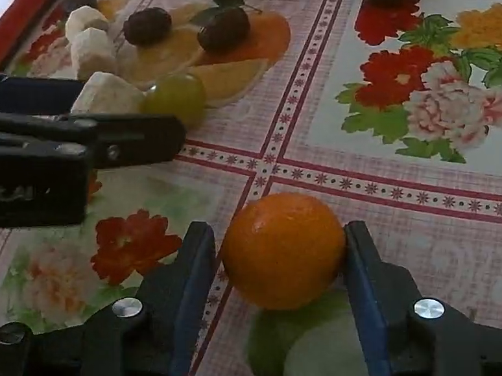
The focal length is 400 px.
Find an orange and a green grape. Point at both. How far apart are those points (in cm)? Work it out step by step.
Orange: at (281, 252), depth: about 10.0 cm
Green grape: at (176, 94), depth: about 15.9 cm
Gap in the image plane: about 6.2 cm
Depth gap = 15.9 - 10.0 = 5.9 cm
Straight-line distance = sqrt(gap in the image plane^2 + depth gap^2) = sqrt(6.2^2 + 5.9^2) = 8.6 cm
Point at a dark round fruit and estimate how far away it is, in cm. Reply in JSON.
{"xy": [147, 26], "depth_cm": 20.2}
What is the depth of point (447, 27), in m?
0.16
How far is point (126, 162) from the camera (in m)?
0.13
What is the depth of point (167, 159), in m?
0.15
